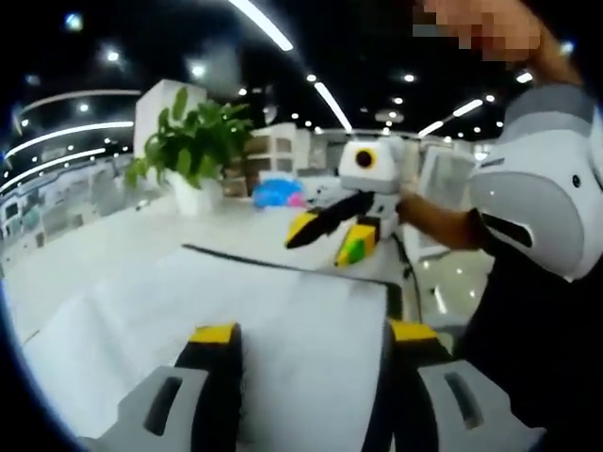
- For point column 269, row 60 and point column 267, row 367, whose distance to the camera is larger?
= point column 269, row 60
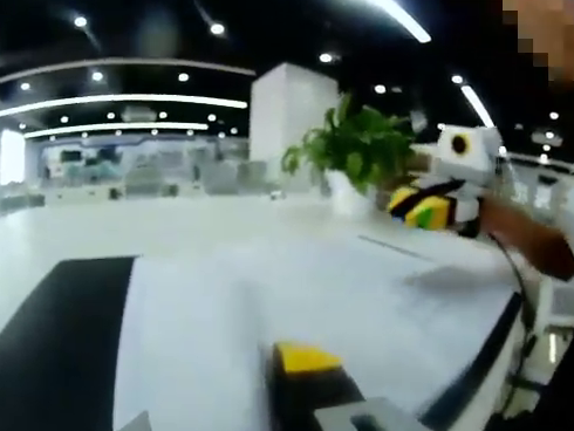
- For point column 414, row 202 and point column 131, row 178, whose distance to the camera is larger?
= point column 131, row 178
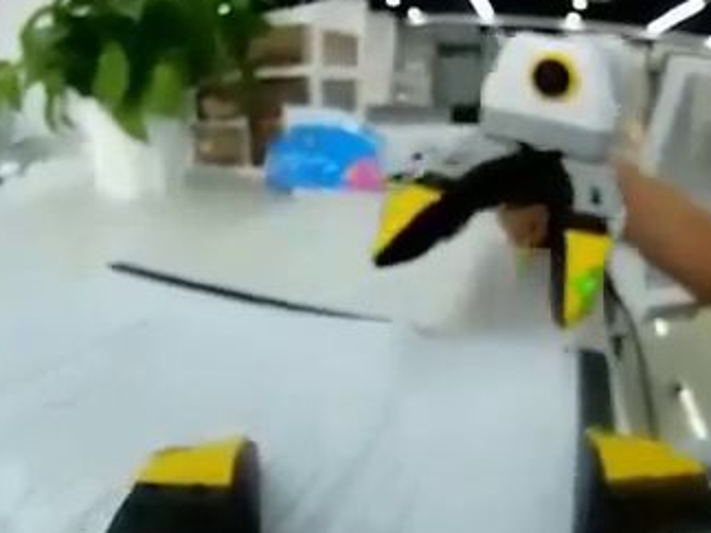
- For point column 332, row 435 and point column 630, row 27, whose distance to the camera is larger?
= point column 630, row 27
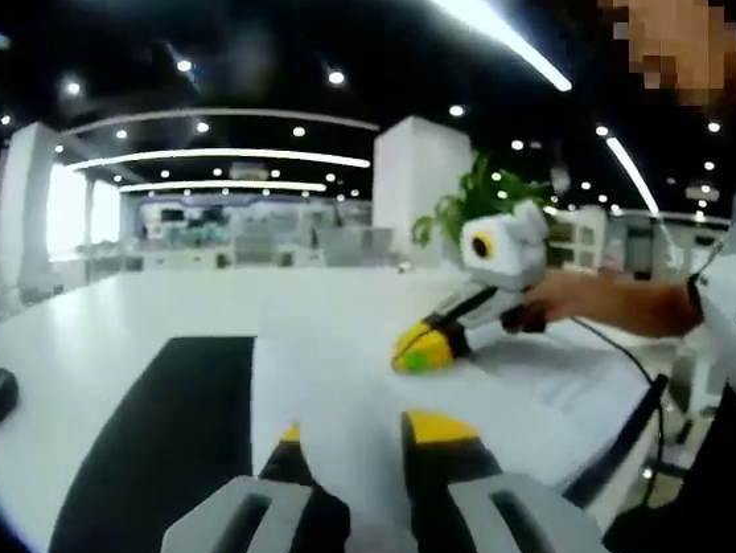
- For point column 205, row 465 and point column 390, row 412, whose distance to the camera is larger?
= point column 390, row 412
